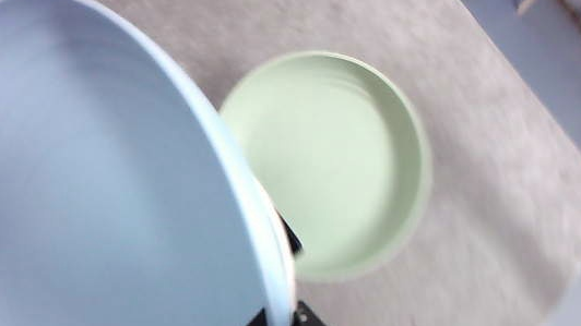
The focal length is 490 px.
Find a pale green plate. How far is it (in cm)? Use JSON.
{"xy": [334, 142], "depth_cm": 43.5}
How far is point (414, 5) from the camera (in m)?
0.777
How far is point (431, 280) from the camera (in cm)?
57.4
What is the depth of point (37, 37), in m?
0.172
